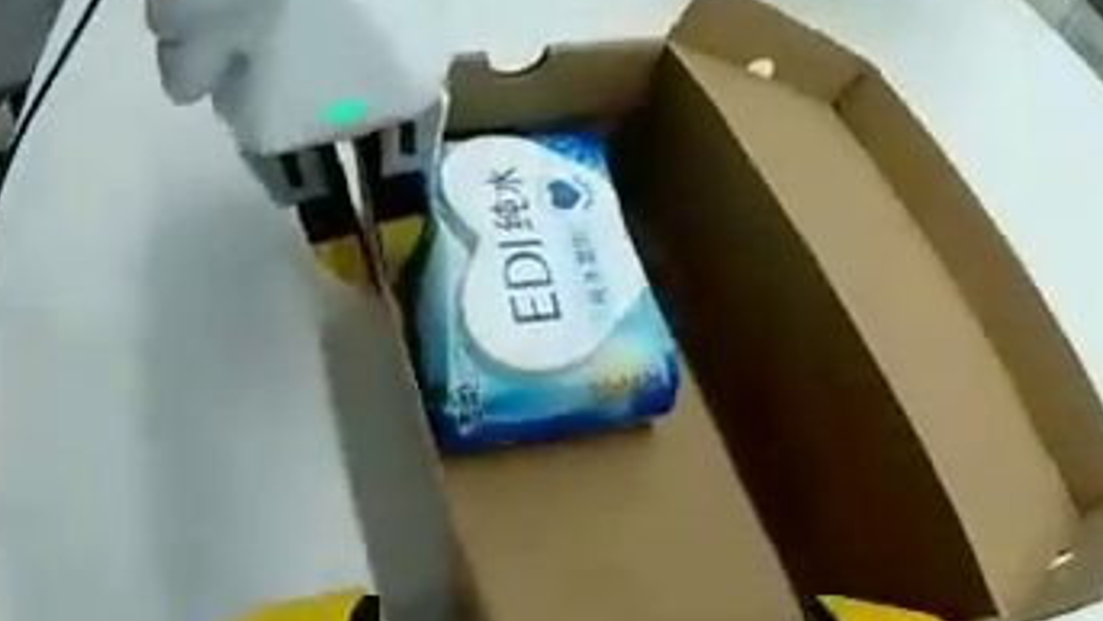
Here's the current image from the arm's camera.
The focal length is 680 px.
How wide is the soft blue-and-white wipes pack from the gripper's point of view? about 0.089 m
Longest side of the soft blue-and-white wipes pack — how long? about 0.130 m
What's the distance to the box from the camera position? about 0.220 m
